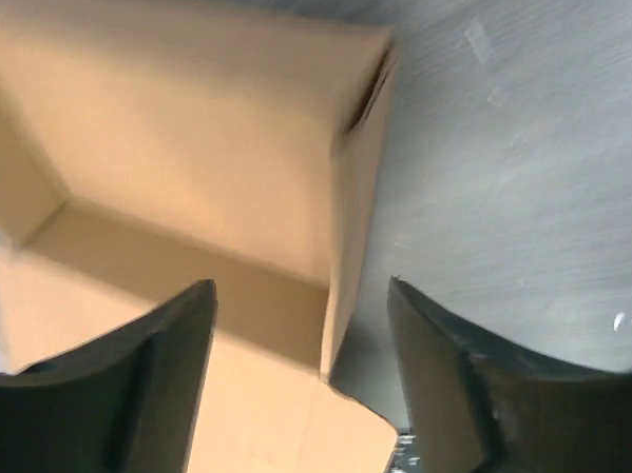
For pixel [480, 440] and pixel [252, 4], which is farther from the camera? Answer in a sentence.
Pixel [252, 4] is farther.

Which is the far one, pixel [378, 352] or pixel [487, 1]? Answer in a sentence.
Pixel [378, 352] is the farther one.

how about pixel [367, 237], is it farther than 23 inches from the camera
no

Which is nearer to us in this shot, pixel [567, 27] or pixel [525, 446]? Tell me briefly.
Pixel [525, 446], it seems.

Distance, pixel [480, 440] to pixel [567, 27]? Answer in a sentence.
It's about 6.7 inches.

What is the distance between pixel [367, 237] and pixel [487, 1], measured point to point? Tell me briefly.
~5.4 inches

